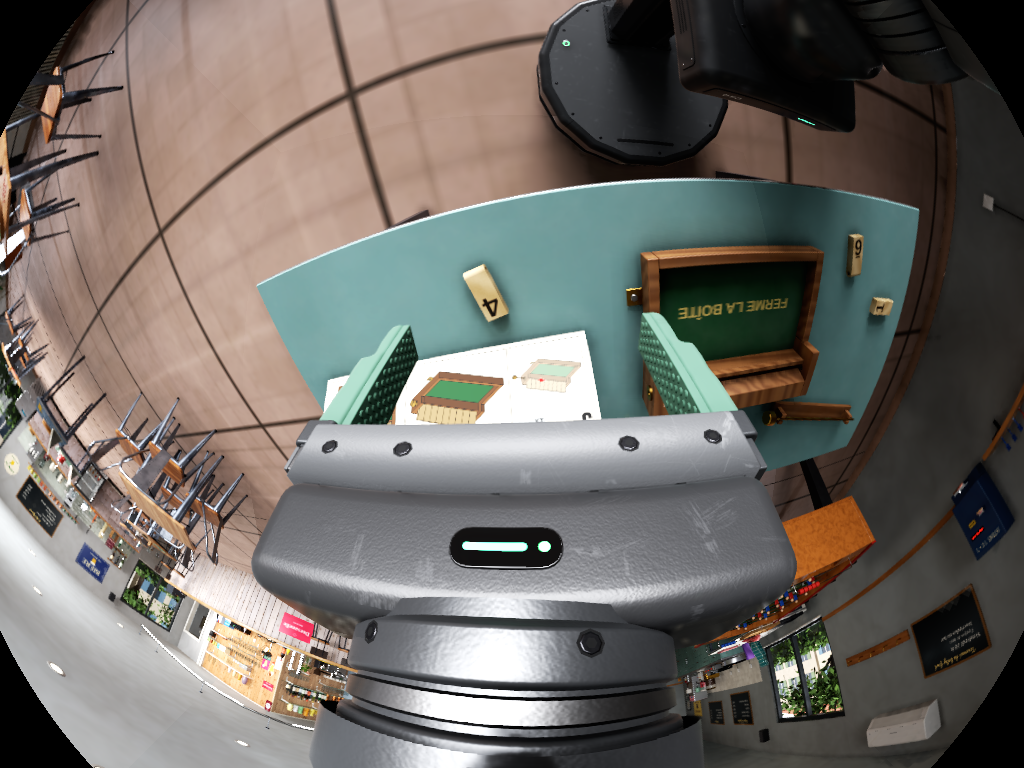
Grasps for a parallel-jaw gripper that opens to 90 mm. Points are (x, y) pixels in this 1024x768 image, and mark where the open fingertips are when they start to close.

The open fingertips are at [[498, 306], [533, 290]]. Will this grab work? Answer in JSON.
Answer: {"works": false, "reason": "finger_hits_object"}

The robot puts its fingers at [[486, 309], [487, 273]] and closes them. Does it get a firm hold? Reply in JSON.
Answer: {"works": false, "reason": "too_narrow"}

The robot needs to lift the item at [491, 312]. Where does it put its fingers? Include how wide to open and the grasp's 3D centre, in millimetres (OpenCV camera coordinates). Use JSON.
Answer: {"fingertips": [[470, 299], [505, 284]], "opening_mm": 51, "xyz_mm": [-32, -118, 428]}

